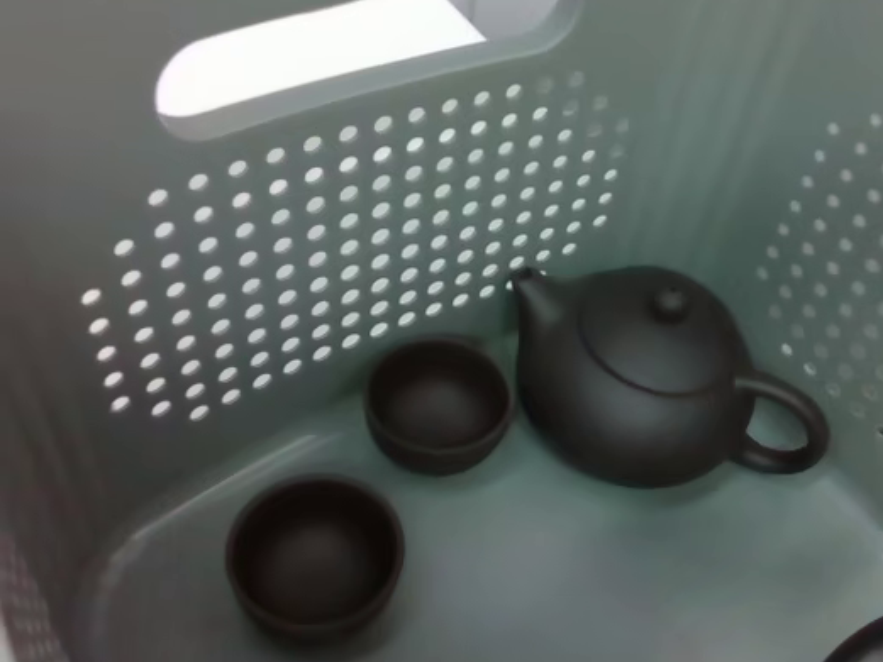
Would cropping away the right half of the photo leave the black teapot in it? no
In a top-bottom mirrored copy of this photo, which side shows the black teapot, right or left? right
